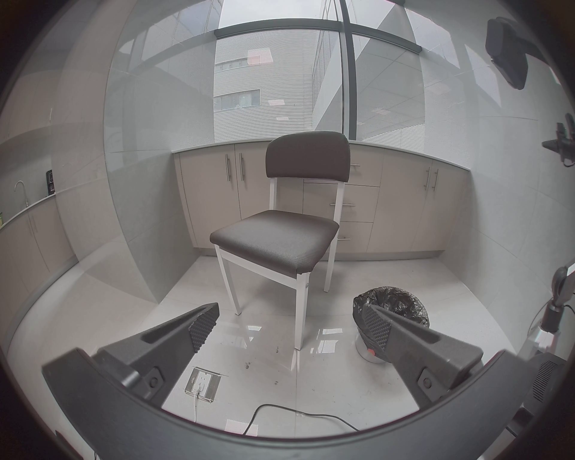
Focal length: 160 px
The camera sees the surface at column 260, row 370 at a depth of 455 millimetres.
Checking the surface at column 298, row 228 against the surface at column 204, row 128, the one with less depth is the surface at column 298, row 228.
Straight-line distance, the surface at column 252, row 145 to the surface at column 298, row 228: 537 millimetres.
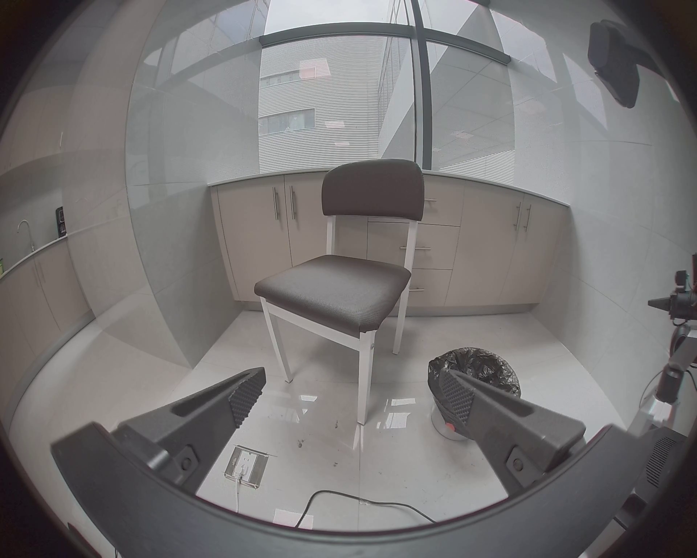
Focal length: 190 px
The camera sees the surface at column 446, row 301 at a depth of 980 millimetres.
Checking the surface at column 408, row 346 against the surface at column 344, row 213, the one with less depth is the surface at column 344, row 213.
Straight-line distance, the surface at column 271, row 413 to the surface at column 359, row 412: 322 millimetres.
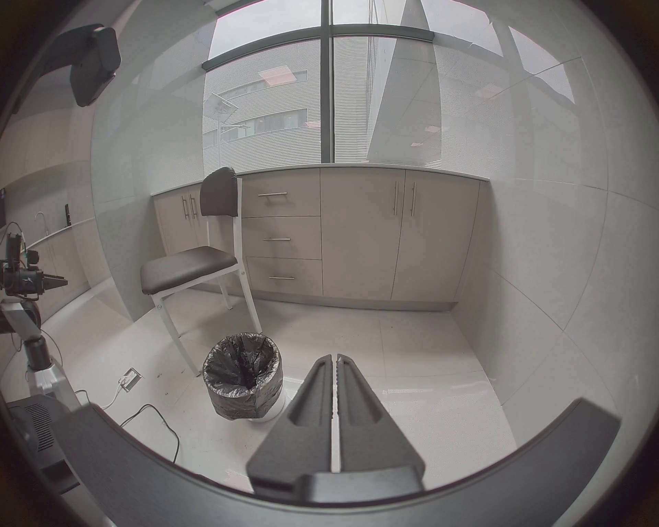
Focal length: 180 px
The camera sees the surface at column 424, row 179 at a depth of 681 millimetres.
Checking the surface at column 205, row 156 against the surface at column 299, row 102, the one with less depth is the surface at column 299, row 102.
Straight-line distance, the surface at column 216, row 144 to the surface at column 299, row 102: 816 millimetres.
